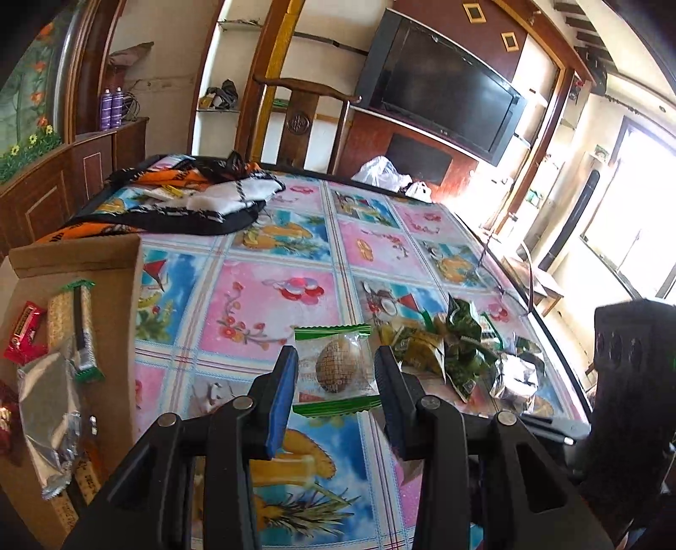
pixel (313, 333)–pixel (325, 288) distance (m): 0.161
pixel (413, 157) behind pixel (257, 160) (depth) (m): 0.272
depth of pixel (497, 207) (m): 1.988
